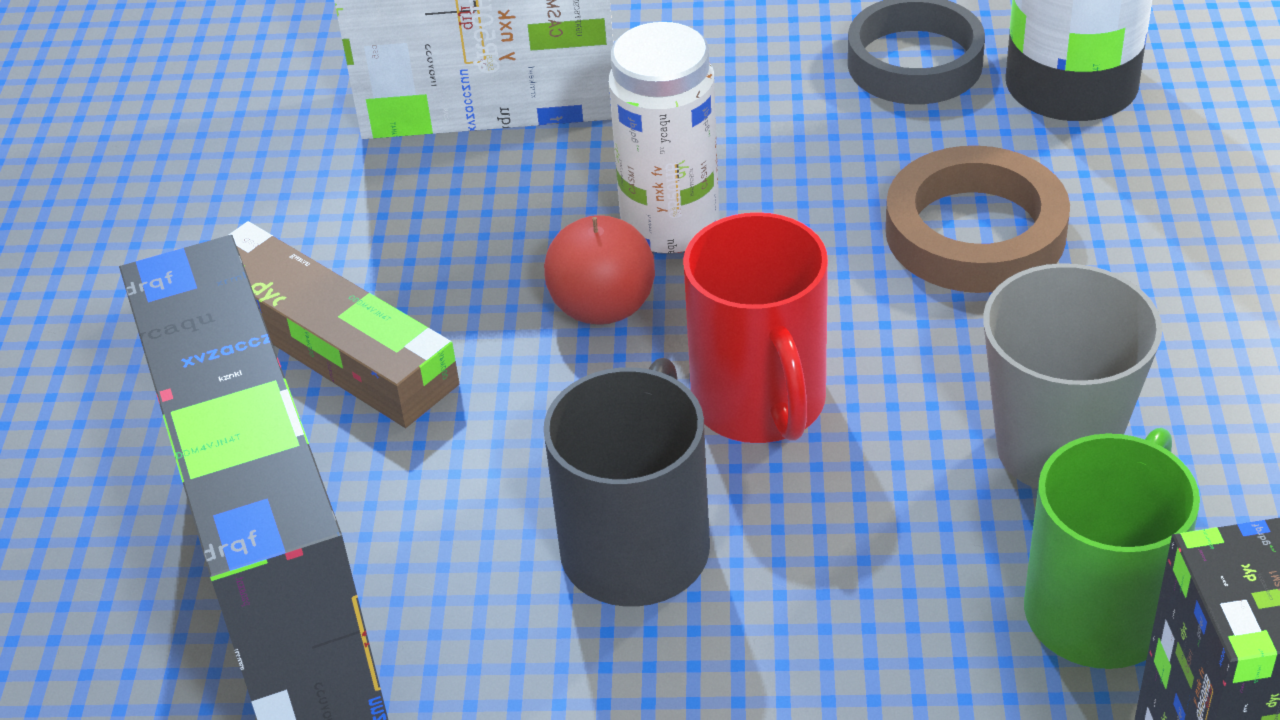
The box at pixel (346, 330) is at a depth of 113.7 centimeters.
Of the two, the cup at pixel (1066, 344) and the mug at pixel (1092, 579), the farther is the cup.
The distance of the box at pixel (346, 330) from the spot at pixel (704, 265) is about 21.2 centimeters.
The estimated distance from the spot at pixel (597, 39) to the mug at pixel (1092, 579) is 51.7 centimeters.
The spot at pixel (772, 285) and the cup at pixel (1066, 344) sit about 16.6 centimeters from each other.
